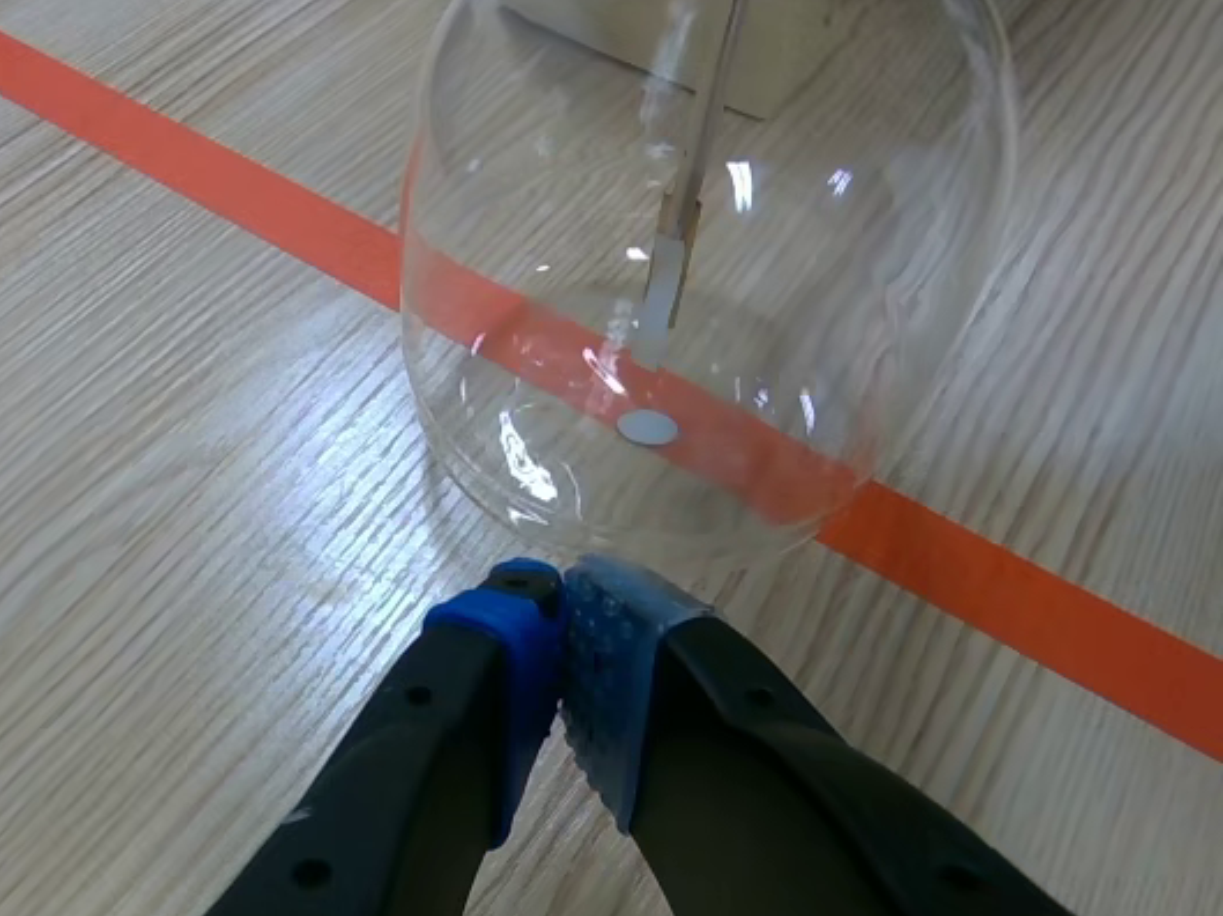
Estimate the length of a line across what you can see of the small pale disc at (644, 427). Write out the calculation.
Actual size ≈ 1.2 cm
Endpoints: (618, 427), (678, 427)
Size in the image = 678 − 618 = 60 px
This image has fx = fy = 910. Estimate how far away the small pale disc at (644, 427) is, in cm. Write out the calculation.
Distance from the camera = focal length × actual size ÷ size in the image = 910 × 1.2 ÷ 60 = 18.2 cm
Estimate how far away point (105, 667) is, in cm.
16.3
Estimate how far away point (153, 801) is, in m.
0.15
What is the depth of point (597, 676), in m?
0.13
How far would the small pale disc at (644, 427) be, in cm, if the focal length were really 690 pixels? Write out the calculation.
Distance from the camera = focal length × actual size ÷ size in the image = 690 × 1.2 ÷ 60 = 13.8 cm
